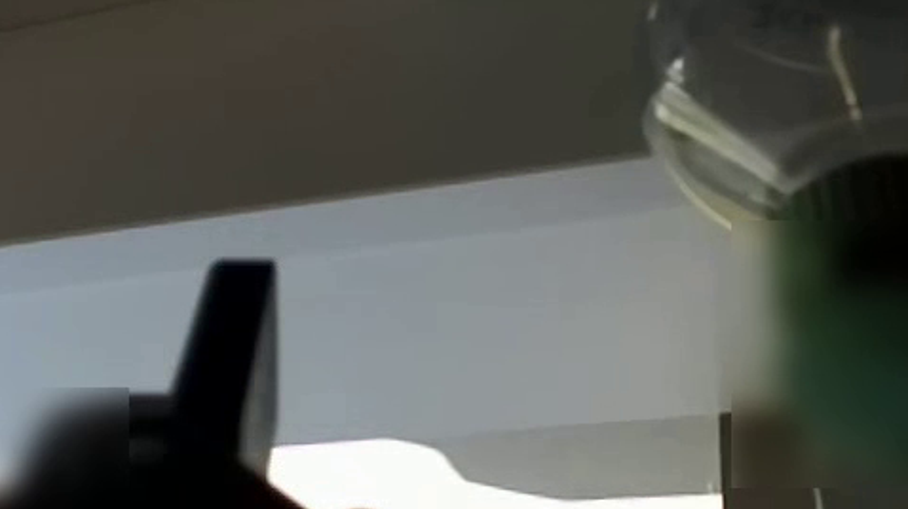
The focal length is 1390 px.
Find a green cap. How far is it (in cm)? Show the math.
Position in the image: (903, 276)
Opposite edges: (901, 158), (906, 473)
Apparent size = sqrt((906 - 901)**2 + (473 - 158)**2) = 315 px
Real size ~ 3.7 cm
Depth = focal length * real size / apparent size = 1390 * 3.7 / 315 = 16.3 cm
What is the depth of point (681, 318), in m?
0.343
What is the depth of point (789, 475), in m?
0.360
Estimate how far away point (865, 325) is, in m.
0.154
